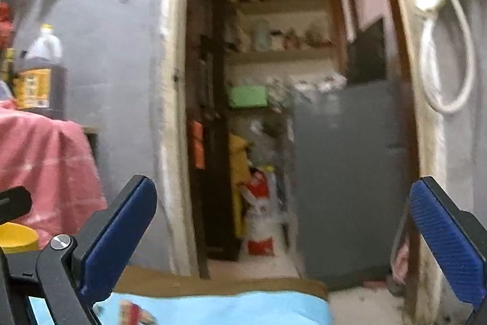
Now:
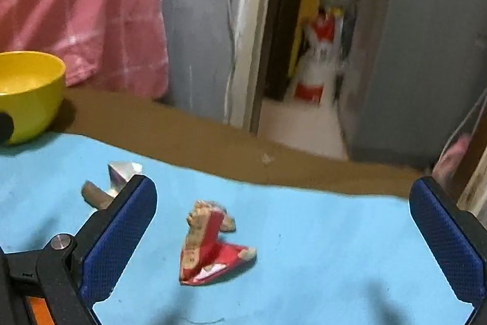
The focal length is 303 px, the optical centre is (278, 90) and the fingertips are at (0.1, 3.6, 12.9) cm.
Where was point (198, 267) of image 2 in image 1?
out of view
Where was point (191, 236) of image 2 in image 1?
[123, 319]
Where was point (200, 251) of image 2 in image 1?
out of view
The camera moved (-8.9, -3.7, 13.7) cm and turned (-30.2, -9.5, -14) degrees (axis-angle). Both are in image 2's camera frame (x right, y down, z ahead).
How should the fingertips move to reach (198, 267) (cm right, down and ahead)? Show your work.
Match in image 1: out of view, so can't triangulate
Depth by eye ≈ 15.1 cm
Right of the camera ≈ -4.7 cm
Down from the camera ≈ 10.4 cm
From the fingertips = (right, down, depth) - fingertips = (-4.7, 10.4, 15.1) - (0.1, 3.6, 12.9) = (-4.8, 6.8, 2.2) cm
Between the fingers? no
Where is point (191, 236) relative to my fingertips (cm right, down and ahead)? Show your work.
Match in image 1: (123, 319)
Lens distortion: too large to triangulate
Depth by eye ≈ 15.5 cm
Right of the camera ≈ -5.0 cm
Down from the camera ≈ 8.5 cm
From the fingertips = (right, down, depth) - fingertips = (-5.0, 8.5, 15.5) - (0.1, 3.6, 12.9) = (-5.1, 4.9, 2.6) cm
Between the fingers? no
